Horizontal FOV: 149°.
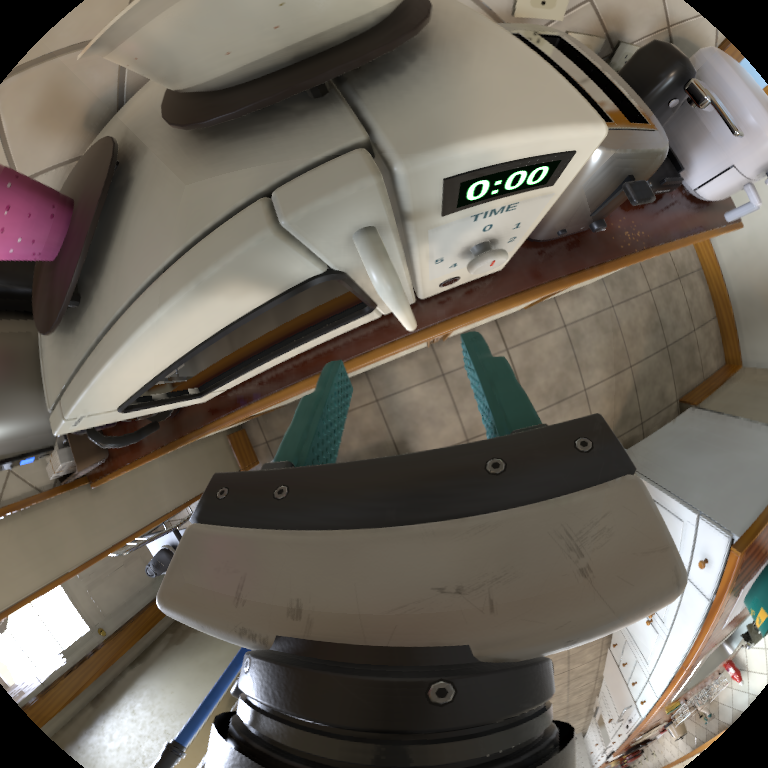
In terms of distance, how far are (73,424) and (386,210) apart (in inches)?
11.67

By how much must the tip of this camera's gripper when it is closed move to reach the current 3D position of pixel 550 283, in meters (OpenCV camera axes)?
(0.198, -0.115, 0.161)

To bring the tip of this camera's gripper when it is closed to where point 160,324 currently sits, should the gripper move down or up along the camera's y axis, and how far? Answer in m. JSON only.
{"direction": "up", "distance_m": 0.018}

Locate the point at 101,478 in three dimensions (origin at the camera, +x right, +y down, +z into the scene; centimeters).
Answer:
(-76.2, 25.5, 49.9)

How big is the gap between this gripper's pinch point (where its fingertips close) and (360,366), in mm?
212

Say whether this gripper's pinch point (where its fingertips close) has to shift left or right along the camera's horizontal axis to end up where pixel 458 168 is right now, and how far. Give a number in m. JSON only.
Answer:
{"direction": "right", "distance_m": 0.019}

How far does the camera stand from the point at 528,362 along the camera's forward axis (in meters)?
1.160

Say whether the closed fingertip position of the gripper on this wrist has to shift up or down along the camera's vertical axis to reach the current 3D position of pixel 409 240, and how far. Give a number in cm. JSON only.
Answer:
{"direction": "up", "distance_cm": 7.1}

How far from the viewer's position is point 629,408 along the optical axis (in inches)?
42.87

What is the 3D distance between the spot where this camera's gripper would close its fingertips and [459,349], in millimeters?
1103

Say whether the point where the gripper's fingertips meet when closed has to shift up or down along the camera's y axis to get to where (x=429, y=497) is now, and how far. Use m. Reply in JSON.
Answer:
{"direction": "down", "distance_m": 0.034}

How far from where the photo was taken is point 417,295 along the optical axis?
1.038 ft

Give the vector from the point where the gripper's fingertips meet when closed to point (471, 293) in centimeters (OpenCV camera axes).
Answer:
(9.5, -9.7, 17.8)

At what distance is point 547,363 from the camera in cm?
114.6

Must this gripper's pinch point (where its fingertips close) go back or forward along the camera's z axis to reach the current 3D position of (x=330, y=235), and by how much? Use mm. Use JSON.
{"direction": "back", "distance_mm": 39}

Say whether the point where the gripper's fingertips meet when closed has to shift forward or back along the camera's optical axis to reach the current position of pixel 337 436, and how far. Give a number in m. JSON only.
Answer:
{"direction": "back", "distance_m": 0.026}

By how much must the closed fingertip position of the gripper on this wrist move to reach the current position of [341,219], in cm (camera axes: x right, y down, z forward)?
(-2.7, -5.5, -4.8)

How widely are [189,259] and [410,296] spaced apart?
221mm

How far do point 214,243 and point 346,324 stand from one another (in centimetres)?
20.8

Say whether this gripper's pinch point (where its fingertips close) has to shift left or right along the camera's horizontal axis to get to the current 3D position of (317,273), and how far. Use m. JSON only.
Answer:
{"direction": "left", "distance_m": 0.046}
